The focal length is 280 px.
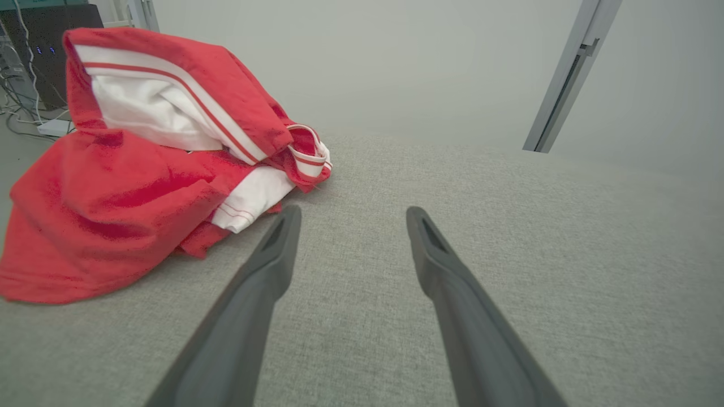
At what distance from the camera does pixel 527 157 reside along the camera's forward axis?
35.6 centimetres

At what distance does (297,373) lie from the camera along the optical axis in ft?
0.48

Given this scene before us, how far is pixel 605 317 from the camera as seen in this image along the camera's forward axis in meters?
0.18

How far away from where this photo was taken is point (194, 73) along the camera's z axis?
0.20 meters

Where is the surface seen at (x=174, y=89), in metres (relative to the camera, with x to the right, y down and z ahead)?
(-0.147, -0.084, 0.214)

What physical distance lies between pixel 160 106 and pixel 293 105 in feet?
1.98

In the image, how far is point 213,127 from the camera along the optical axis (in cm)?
21.1

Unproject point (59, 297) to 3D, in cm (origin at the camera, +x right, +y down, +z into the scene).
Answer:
(-19.9, 6.7, 17.1)

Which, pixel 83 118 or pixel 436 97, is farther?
pixel 436 97

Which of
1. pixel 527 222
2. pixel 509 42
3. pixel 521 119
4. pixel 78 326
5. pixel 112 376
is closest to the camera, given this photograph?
pixel 112 376

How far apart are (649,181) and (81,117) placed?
57.6 centimetres

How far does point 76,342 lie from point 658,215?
49.1cm

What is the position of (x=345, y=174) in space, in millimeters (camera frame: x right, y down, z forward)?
(-16, -23, 308)

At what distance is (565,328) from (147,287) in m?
0.28

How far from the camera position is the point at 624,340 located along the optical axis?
165 millimetres

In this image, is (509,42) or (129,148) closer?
(129,148)

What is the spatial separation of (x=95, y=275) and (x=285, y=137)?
158 millimetres

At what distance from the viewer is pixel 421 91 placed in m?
0.68

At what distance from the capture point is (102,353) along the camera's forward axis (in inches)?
5.93

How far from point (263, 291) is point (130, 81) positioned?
22.3 cm

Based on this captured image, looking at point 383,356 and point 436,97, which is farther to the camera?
point 436,97

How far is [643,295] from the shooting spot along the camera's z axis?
19.0 centimetres

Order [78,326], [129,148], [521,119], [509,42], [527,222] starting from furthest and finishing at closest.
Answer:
[521,119], [509,42], [527,222], [129,148], [78,326]
